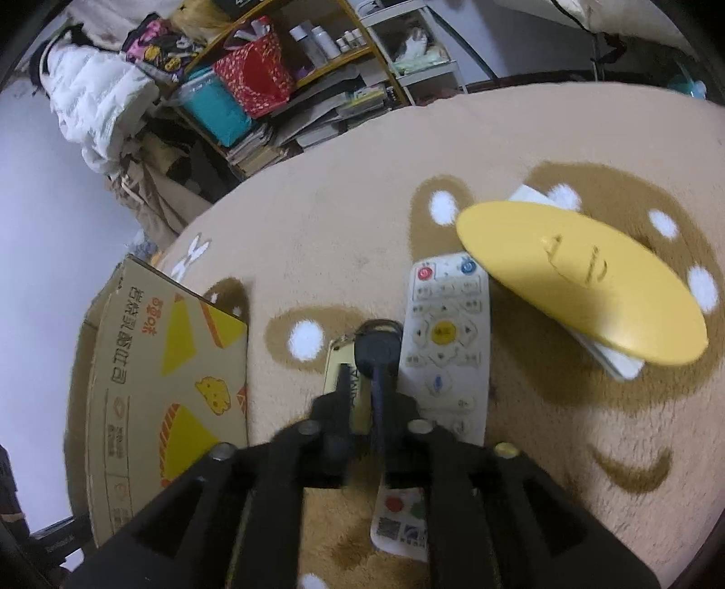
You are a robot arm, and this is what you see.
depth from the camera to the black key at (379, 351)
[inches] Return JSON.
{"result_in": 5}

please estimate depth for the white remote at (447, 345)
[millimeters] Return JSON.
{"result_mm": 117}

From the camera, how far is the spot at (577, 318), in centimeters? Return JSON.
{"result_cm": 9}

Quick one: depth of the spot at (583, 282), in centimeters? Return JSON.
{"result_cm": 9}

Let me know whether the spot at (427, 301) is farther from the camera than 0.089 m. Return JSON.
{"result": true}

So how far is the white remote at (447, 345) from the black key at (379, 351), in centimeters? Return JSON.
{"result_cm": 3}

